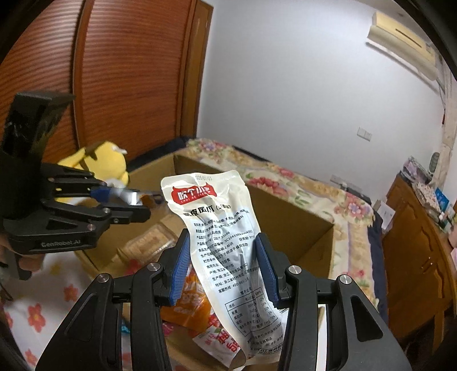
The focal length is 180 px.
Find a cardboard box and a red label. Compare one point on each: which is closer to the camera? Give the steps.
Cardboard box: at (297, 232), depth ≈ 25.0 cm
Red label: at (181, 196), depth ≈ 12.8 cm
Compare the depths: 12.8 < 25.0
Answer: red label
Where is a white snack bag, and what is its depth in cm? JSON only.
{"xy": [213, 205], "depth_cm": 12.7}
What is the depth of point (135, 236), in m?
0.278
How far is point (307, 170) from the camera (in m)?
1.799
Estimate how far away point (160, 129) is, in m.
1.014
